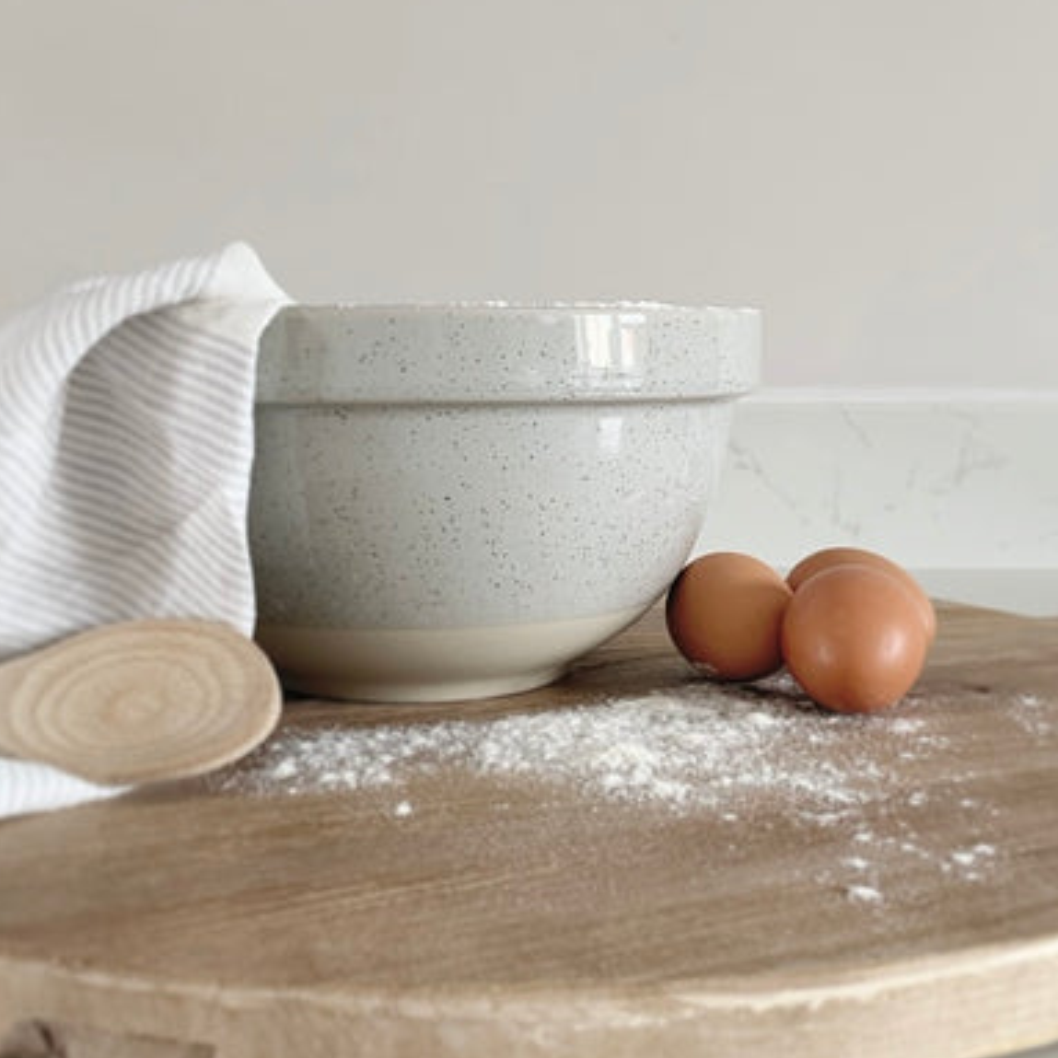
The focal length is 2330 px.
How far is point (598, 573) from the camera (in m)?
0.72
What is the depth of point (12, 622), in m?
0.66
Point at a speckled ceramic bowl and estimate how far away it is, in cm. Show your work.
Position in the image: (482, 487)
Edges: (261, 581), (758, 360)
Apparent size = sqrt((758 - 261)**2 + (581 - 360)**2) = 544 px
True size ~ 16.4 cm
Distance from the camera = focal length * true size / apparent size = 2330 * 16.4 / 544 = 70.2 cm
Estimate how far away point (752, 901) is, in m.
0.56
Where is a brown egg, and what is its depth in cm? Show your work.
Position in the image: (854, 639)
Edges: (830, 567), (879, 708)
Apparent size = sqrt((879 - 830)**2 + (708 - 567)**2) = 149 px
True size ~ 4.6 cm
Distance from the camera = focal length * true size / apparent size = 2330 * 4.6 / 149 = 71.9 cm
